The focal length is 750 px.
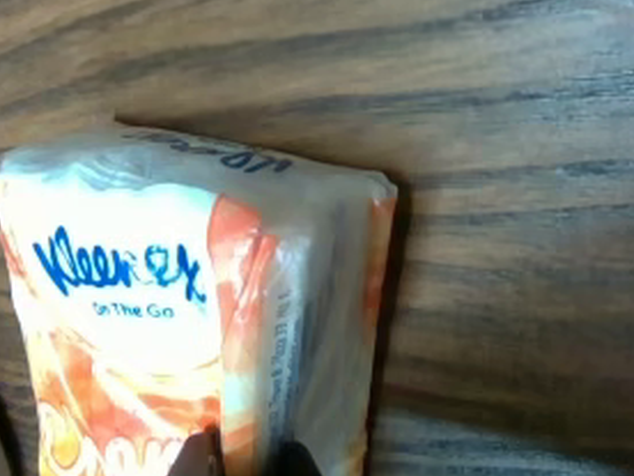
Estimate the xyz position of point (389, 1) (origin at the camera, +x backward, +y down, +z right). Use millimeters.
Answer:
(-83, -27, 8)

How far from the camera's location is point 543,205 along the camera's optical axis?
0.082 m

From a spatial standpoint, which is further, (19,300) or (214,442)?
(19,300)

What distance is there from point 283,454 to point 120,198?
1.42 inches

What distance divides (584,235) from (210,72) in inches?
2.05

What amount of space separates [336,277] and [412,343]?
0.017 metres

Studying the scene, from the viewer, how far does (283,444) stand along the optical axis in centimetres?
9.0

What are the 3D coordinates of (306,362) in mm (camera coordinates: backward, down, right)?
(-88, 14, -1)

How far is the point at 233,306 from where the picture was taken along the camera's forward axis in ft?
0.269

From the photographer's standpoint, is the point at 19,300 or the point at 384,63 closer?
the point at 384,63

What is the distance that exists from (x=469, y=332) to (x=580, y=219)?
0.020 m

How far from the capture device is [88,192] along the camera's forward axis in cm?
9.3

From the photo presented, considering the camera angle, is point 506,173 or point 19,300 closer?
point 506,173

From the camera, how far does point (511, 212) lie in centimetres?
8.5

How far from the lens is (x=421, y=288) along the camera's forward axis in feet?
0.309

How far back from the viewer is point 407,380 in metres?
0.101

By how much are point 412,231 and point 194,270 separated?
0.027 metres

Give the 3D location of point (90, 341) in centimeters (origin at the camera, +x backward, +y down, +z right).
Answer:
(-10.3, 1.4, -3.2)

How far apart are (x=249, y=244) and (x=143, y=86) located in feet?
0.135

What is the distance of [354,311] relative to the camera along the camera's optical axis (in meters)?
0.093

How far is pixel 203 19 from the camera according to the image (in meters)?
0.098
